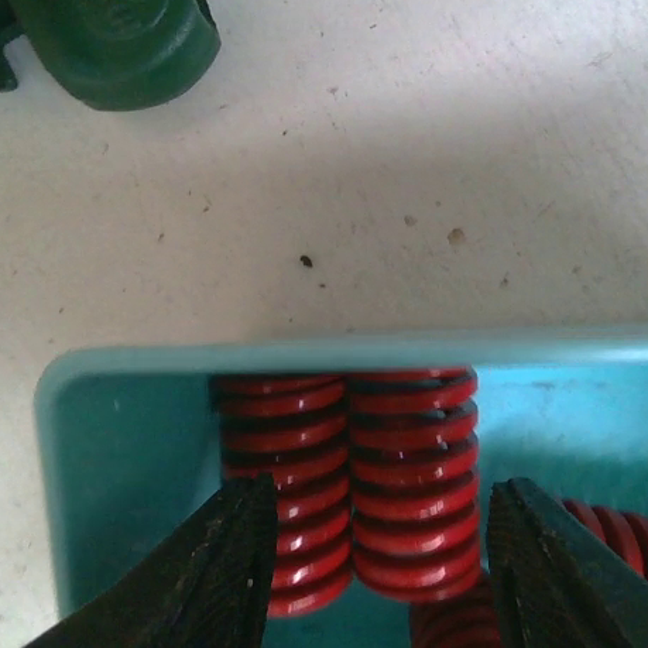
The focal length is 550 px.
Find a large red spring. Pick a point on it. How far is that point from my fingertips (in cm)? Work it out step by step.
Where the fingertips would meet: at (388, 509), depth ≈ 9.5 cm
Large red spring: at (414, 449), depth ≈ 11.2 cm
Ahead = object depth - fingertip depth = 11.2 - 9.5 = 1.7 cm
Right of the fingertips ≈ 0.5 cm
Down from the fingertips ≈ -0.6 cm
Distance = sqrt(ahead^2 + right^2 + down^2) = sqrt(1.7^2 + 0.5^2 + (-0.6)^2) = 1.9 cm
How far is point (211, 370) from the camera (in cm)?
7.2
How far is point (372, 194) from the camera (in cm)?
13.9
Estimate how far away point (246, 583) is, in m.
0.08
